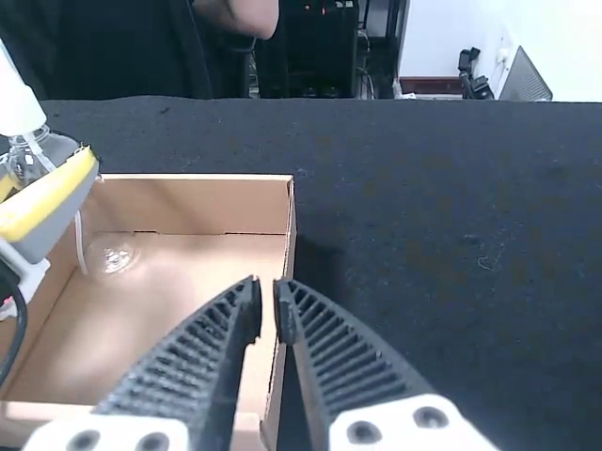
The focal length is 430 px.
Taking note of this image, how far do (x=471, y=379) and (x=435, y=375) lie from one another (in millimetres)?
18

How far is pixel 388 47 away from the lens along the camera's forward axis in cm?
170.8

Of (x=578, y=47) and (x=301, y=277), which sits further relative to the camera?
(x=578, y=47)

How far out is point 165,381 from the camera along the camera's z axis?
3.51 inches

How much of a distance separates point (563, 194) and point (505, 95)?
3.336 ft

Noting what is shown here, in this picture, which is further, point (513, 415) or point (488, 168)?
point (488, 168)

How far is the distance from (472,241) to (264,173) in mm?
156

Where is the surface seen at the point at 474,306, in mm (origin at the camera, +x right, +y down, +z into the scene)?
(103, 50, 245)

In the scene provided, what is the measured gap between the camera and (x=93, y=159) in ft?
0.74

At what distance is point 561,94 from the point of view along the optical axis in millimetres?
889

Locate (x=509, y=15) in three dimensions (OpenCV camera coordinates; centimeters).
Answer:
(57.6, -54.9, 115.0)

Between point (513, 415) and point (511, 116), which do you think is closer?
point (513, 415)

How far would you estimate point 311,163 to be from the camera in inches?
13.16

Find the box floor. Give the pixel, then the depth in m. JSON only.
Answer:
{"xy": [142, 311], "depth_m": 0.254}

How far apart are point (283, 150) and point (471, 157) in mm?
146

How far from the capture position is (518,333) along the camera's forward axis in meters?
0.23

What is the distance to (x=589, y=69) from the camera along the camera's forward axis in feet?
2.56

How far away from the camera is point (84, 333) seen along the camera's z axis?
248 mm
